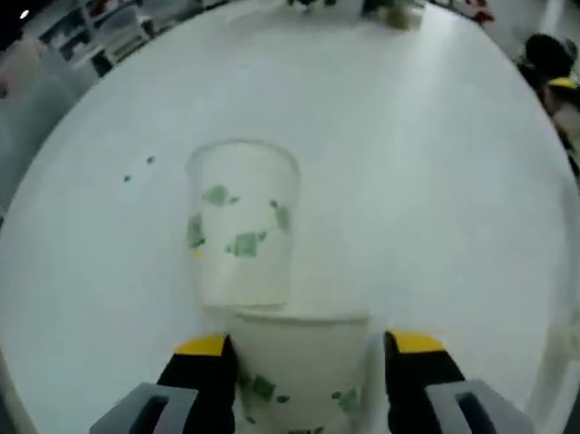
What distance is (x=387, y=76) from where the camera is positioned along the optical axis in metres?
0.266

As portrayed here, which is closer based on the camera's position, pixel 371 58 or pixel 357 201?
pixel 357 201

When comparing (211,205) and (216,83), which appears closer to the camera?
(211,205)

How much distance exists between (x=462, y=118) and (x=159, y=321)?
389mm

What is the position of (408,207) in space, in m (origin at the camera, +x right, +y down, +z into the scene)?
(0.093, -0.009, 0.169)

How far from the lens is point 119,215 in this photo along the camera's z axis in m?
0.191

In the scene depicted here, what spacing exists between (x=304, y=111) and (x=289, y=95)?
3.9 centimetres

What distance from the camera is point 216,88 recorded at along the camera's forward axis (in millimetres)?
273

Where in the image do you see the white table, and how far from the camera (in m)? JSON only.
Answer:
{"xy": [444, 162], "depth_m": 0.189}

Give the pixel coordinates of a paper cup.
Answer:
(299, 388)

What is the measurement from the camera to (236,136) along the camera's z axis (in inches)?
8.64

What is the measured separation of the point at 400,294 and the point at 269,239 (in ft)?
0.321

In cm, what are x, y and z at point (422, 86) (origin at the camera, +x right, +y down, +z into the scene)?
(18.3, -19.0, 25.6)

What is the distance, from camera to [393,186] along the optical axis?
179mm

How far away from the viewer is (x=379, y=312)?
0.136 m

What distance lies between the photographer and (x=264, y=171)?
0.408 ft

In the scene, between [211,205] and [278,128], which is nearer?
[211,205]

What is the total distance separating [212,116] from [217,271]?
0.674 feet

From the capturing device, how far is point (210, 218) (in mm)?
111
